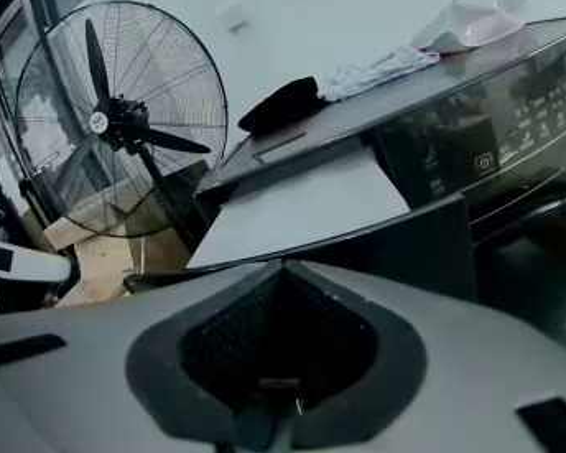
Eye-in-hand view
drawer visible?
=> yes
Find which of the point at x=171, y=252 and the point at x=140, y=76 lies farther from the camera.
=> the point at x=171, y=252
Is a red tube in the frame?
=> no
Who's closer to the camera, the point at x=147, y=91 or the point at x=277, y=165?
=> the point at x=277, y=165
